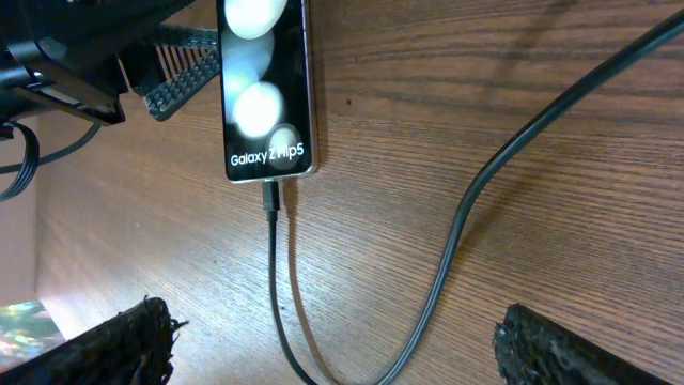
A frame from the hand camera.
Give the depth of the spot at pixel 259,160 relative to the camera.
It's 216 millimetres away.
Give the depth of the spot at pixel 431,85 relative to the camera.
It's 159 millimetres away.
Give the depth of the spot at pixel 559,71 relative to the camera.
It's 127 millimetres away.
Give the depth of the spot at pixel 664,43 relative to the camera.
It's 106 millimetres away.
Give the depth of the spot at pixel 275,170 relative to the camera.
It's 211 millimetres away.
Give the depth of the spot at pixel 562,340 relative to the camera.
It's 71 millimetres away.
